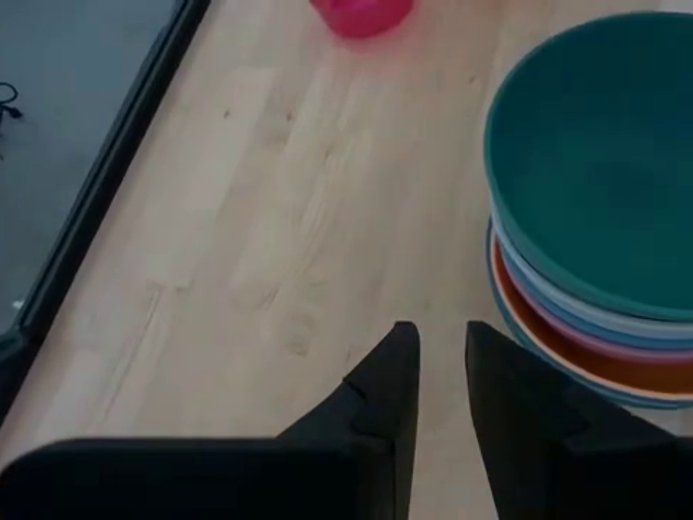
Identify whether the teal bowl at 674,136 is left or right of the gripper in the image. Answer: right
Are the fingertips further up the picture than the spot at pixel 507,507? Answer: yes
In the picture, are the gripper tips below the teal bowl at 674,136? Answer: yes
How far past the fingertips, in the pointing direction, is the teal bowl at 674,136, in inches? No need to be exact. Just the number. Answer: 6
